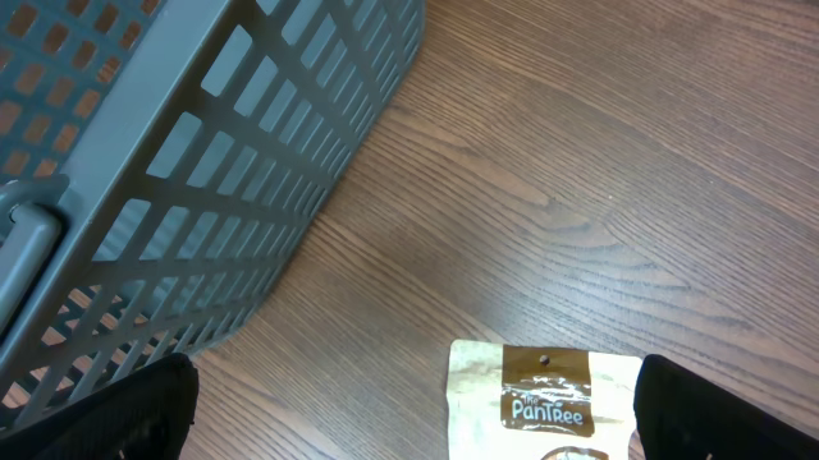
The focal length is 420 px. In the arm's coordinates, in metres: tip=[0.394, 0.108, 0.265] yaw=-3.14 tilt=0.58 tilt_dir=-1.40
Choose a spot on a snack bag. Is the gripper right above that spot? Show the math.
Snack bag: pixel (541, 400)
Spot straight below the gripper: (444, 304)
Error right in the image ≈ 0.081 m
Error up in the image ≈ -0.077 m
Image right, in the arm's axes = (cos(yaw), sin(yaw)) = (cos(-3.14), sin(-3.14)) = (-1.000, -0.002)
Image up, in the arm's axes = (-sin(yaw), cos(yaw)) = (0.002, -1.000)
Move = error right * image right + error up * image up = 0.081 * (-1.000, -0.002) + (-0.077) * (0.002, -1.000) = (-0.081, 0.077) m
New position = tip + move = (0.394, 0.108) + (-0.081, 0.077) = (0.313, 0.185) m
Distance to move = sqrt((-0.081)^2 + 0.077^2) = 0.112 m
Lined up (within 0.02 m)? 0.112 >= 0.02, so no
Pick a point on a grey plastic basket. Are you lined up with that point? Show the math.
Grey plastic basket: pixel (192, 107)
Spot straight below the gripper: (444, 304)
Error right in the image ≈ -0.080 m
Error up in the image ≈ 0.080 m
Image right, in the arm's axes = (cos(yaw), sin(yaw)) = (cos(-3.14), sin(-3.14)) = (-1.000, -0.002)
Image up, in the arm's axes = (-sin(yaw), cos(yaw)) = (0.002, -1.000)
Move = error right * image right + error up * image up = -0.080 * (-1.000, -0.002) + 0.080 * (0.002, -1.000) = (0.080, -0.080) m
New position = tip + move = (0.394, 0.108) + (0.080, -0.080) = (0.474, 0.028) m
Distance to move = sqrt(0.080^2 + (-0.080)^2) = 0.113 m
Lined up (within 0.02 m)? 0.113 >= 0.02, so no
